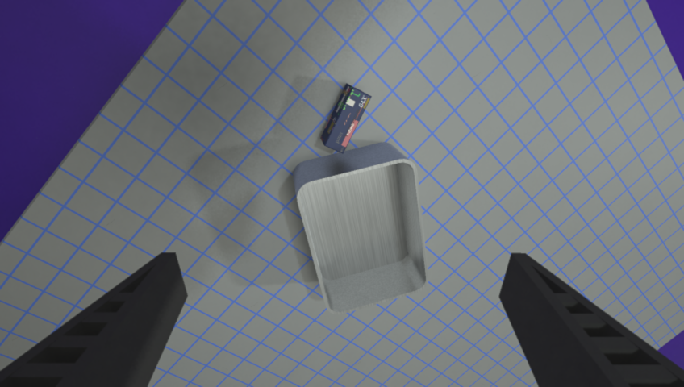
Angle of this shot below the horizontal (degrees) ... 64
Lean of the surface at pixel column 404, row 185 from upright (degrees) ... 0
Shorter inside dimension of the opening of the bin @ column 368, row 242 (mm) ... 102
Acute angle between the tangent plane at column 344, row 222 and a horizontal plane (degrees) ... 0
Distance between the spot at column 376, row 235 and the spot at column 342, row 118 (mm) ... 146
